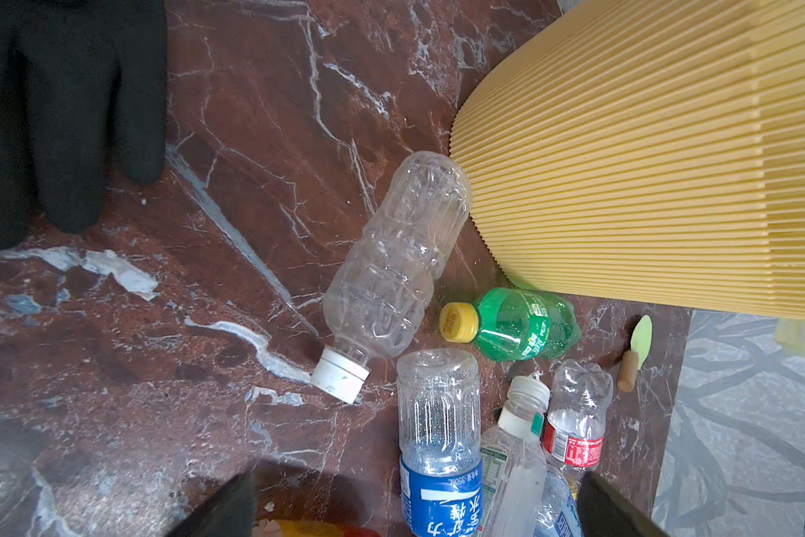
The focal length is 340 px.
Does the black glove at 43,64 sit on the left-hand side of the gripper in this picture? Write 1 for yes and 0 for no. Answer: 1
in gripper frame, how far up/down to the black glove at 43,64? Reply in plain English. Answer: In the gripper's own frame, the vertical correction needed to align with the black glove at 43,64 is 107 mm up.
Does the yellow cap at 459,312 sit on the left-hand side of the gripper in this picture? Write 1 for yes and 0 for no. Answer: 0
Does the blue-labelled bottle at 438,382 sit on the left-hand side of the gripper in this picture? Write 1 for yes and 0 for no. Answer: 0
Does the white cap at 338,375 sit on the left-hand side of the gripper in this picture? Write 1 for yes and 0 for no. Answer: 1
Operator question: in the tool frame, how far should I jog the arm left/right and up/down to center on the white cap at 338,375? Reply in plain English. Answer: The alignment correction needed for the white cap at 338,375 in the end effector's frame is 43 mm left and 38 mm down.
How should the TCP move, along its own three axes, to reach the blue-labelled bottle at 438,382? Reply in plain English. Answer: Using the gripper's own axes, the move from the fingertips to the blue-labelled bottle at 438,382 is 19 mm right, 64 mm down and 124 mm forward.
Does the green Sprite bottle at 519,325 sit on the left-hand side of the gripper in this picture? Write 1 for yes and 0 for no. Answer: 0
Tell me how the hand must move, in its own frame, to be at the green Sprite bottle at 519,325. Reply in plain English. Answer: In gripper coordinates, the offset from the fingertips to the green Sprite bottle at 519,325 is 89 mm right, 55 mm down and 180 mm forward.
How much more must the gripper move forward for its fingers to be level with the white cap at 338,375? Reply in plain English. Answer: Projected onto the approach axis, the distance from the fingertips to the white cap at 338,375 comes to 98 mm.
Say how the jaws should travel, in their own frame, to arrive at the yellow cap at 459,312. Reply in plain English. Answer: The TCP reaches the yellow cap at 459,312 after a tool-frame translation of 37 mm right, 38 mm down and 169 mm forward.
